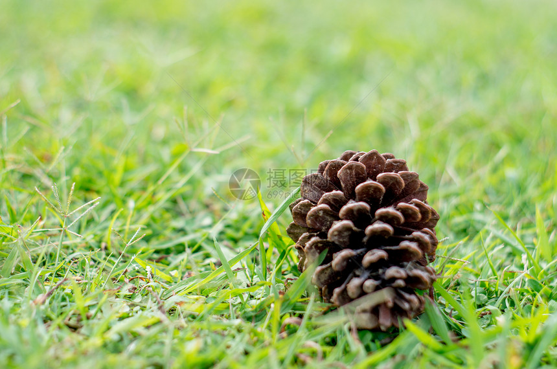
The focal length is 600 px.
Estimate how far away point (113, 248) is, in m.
0.284
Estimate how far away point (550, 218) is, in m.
0.317
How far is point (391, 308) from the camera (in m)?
0.233
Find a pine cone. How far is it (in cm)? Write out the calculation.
Pixel: (366, 235)
Opposite edges: (341, 155), (397, 326)
Span in the image = sqrt((397 - 341)^2 + (326 - 155)^2) = 180 px
Actual span ≈ 7.2 cm
Distance from the camera = focal length * actual span / span in the image = 600 * 7.2 / 180 = 24.0 cm
